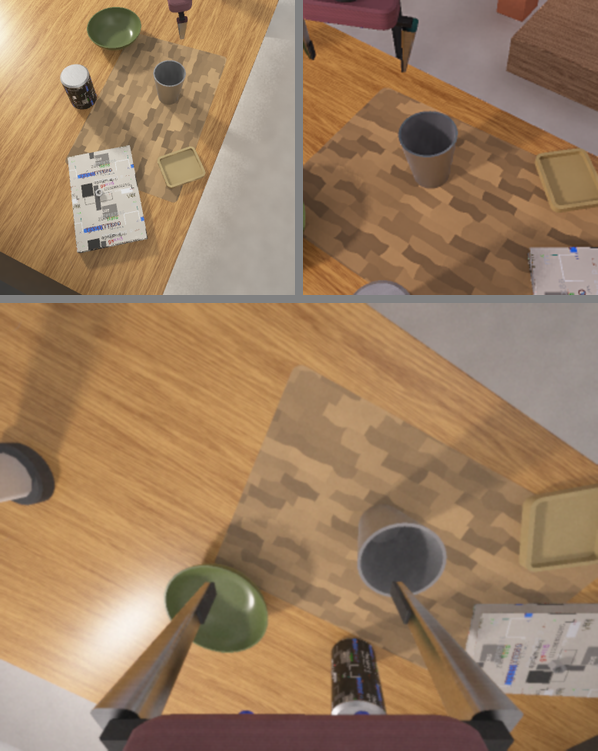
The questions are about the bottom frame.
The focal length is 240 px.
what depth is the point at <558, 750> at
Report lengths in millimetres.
446 mm.
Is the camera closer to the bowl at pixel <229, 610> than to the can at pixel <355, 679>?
No.
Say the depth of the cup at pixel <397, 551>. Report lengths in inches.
11.9 in.
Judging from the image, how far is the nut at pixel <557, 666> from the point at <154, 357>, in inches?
26.6 in.
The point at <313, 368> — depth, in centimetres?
27.1 cm.
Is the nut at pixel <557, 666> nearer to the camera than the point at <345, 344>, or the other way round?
The point at <345, 344>.
